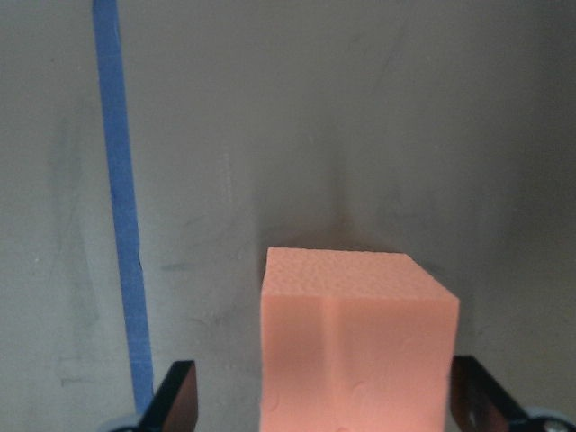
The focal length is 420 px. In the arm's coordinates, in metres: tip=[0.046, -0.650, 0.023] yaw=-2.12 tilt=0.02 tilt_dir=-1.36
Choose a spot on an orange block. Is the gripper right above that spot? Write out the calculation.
Orange block: at (358, 324)
Going straight down, the gripper lands at: (320, 367)
Gap right in the picture: about 0.009 m
Gap up in the picture: about 0.029 m
Picture right, in the arm's axes = (cos(yaw), sin(yaw)) = (cos(-2.12), sin(-2.12)) = (-0.522, -0.853)
Picture up, in the arm's axes = (-sin(yaw), cos(yaw)) = (0.853, -0.522)
Move = gap right * picture right + gap up * picture up = 0.009 * (-0.522, -0.853) + 0.029 * (0.853, -0.522) = (0.020, -0.023) m
New position = tip + move = (0.046, -0.650) + (0.020, -0.023) = (0.066, -0.673) m
Length of the move = sqrt(0.020^2 + (-0.023)^2) = 0.030 m
Lined up (within 0.02 m)? 0.030 >= 0.02, so no
